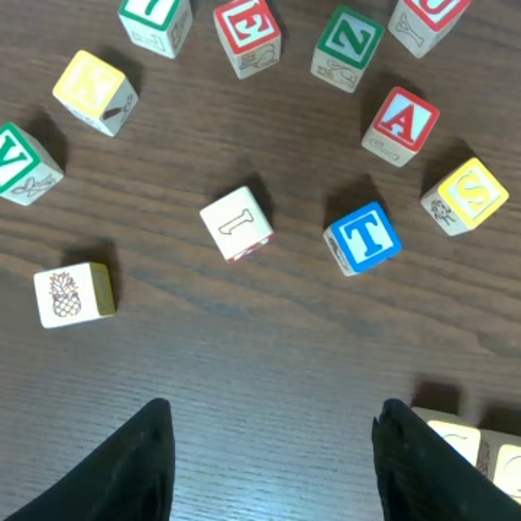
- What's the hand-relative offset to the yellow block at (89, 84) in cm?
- 9.9 cm to the left, 4.6 cm up and 20.2 cm forward from the fingertips.
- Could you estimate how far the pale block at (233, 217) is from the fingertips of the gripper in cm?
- I estimate 16.8 cm.
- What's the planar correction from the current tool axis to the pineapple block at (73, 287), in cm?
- The alignment correction needed for the pineapple block at (73, 287) in the end effector's frame is 10.4 cm to the left and 4.9 cm down.
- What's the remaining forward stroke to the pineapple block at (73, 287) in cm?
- Still 14.5 cm.
